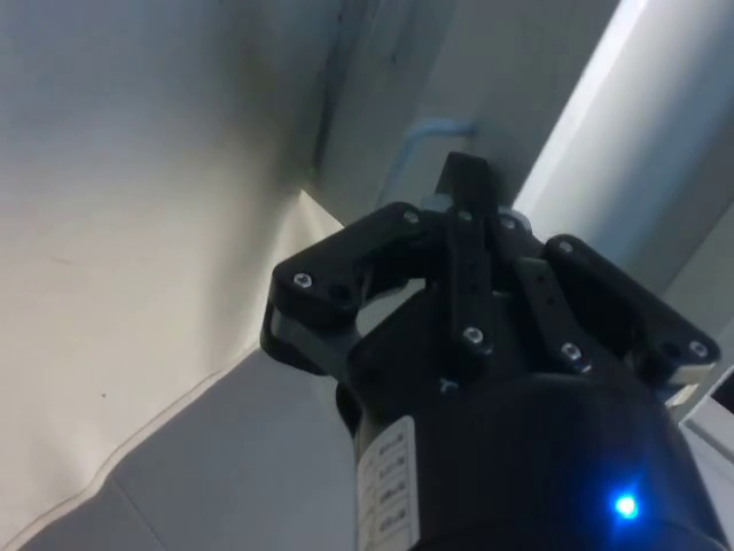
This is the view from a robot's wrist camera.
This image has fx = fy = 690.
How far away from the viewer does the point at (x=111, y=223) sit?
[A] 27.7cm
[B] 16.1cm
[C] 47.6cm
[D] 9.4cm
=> [C] 47.6cm
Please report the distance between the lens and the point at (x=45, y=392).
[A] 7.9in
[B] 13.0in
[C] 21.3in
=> [C] 21.3in
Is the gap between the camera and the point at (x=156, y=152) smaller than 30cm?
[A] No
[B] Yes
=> [A] No
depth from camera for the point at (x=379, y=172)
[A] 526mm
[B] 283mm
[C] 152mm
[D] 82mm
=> [A] 526mm
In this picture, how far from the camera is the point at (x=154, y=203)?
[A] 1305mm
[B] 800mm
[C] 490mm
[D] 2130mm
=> [C] 490mm
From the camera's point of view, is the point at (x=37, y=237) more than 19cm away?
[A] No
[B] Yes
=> [B] Yes
